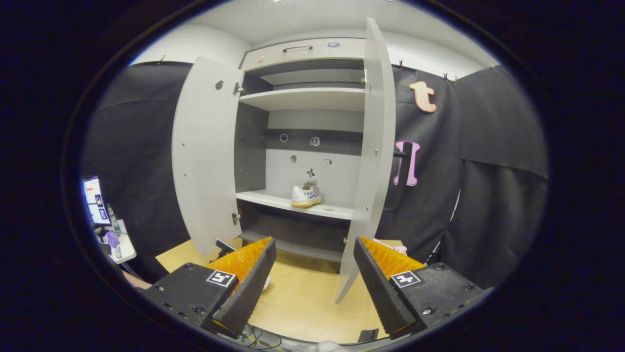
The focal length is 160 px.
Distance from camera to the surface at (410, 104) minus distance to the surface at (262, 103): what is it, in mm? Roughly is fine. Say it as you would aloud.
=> one hundred ninety-three millimetres
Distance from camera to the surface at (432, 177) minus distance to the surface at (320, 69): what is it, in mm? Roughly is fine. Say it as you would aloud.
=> three hundred twenty-two millimetres
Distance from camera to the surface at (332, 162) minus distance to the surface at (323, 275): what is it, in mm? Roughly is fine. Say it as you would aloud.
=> one hundred eighty-seven millimetres
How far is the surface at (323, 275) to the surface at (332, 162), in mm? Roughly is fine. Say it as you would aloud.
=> five hundred sixty-five millimetres
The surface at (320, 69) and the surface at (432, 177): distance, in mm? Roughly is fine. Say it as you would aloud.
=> nine hundred forty-four millimetres
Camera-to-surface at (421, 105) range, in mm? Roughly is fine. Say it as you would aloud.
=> seven hundred thirty millimetres
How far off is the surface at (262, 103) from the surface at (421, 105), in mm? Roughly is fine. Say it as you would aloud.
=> nine hundred forty-two millimetres
